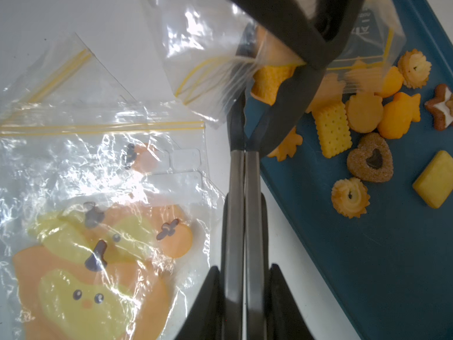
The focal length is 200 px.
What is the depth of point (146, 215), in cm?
19.0
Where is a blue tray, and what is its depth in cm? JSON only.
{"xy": [418, 267], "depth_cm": 22.7}
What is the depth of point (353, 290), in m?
0.214
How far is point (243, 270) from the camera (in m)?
0.079
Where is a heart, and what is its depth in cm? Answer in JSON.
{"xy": [369, 159], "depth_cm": 21.3}
